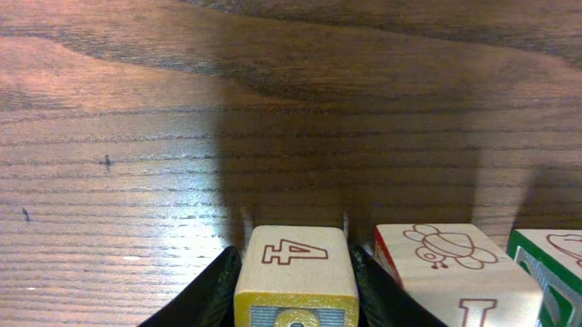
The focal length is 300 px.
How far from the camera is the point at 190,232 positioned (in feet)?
0.324

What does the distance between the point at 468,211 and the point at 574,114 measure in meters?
0.038

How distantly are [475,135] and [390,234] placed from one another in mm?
38

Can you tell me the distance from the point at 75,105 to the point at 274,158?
6.2 centimetres

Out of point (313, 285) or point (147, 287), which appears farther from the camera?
point (147, 287)

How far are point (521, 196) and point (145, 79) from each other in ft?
0.386

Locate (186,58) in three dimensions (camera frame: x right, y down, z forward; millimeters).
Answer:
(-28, -29, 82)

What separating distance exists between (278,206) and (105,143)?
57 mm

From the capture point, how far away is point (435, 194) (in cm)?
9.0

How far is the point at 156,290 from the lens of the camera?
10.7 centimetres

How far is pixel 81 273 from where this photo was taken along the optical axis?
107 mm

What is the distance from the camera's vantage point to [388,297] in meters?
0.065

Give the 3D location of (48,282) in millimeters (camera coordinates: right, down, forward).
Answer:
(-89, 45, 108)

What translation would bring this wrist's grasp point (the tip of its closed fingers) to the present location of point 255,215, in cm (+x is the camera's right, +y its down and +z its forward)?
(-1.1, -1.8, 0.1)

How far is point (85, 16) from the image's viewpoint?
3.16 inches

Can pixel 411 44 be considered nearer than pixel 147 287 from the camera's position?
Yes

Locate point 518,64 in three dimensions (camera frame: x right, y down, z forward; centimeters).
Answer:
(6.2, -2.6, 7.8)

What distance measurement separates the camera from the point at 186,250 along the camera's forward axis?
0.101 metres

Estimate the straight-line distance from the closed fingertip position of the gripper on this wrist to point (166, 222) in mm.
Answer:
43

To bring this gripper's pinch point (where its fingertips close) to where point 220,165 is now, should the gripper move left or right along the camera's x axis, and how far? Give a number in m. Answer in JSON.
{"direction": "left", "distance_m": 0.021}

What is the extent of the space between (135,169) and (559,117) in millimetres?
125

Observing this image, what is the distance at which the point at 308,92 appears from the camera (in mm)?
83

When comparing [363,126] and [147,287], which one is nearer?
[363,126]

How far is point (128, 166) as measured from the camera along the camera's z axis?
9.3cm
